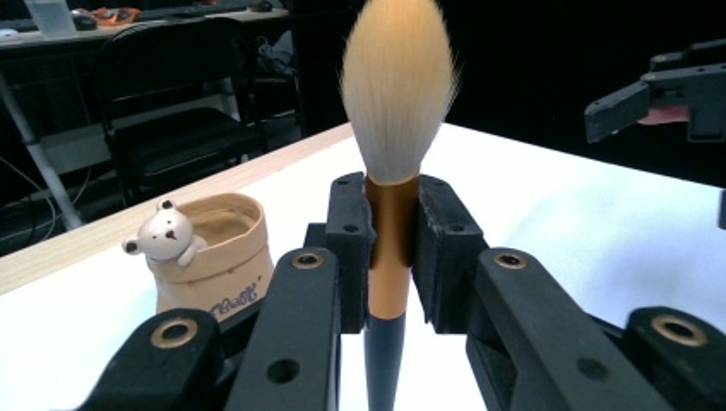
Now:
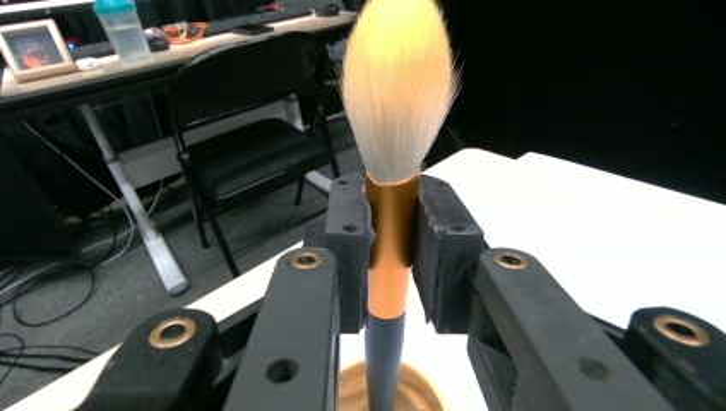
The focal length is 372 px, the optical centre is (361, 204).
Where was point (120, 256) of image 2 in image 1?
[39, 245]
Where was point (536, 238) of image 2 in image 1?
hidden
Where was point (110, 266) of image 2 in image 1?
[26, 255]
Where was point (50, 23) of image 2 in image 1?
out of view
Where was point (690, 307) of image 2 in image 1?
[493, 203]
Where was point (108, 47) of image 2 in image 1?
[30, 22]
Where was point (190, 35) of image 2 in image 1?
[121, 18]
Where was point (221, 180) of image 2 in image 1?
[150, 159]
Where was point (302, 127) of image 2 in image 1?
[239, 120]
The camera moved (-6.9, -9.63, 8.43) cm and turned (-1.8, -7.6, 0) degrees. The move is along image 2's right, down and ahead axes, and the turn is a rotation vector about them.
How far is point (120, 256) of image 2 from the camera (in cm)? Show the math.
In image 1: (39, 245)
Lens distortion: small
Corrected for the turn = (39, 245) rotated by (1.8, 7.6, 0) degrees = (118, 230)
Shift in y = 230 − 256 = -26 px
Pixels from centre = 230 − 204 = 26 px
Depth = (focal length × move down − pixels from centre × move ahead) / shift = (372 × (-9.63) − 26 × 8.43) / (-26) = (-3582.36 − 219.18) / (-26) = -3801.54 / (-26) = 146.2 cm
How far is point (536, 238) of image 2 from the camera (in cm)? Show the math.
In image 1: hidden, so can't triangulate
Depth ≈ 37.9 cm
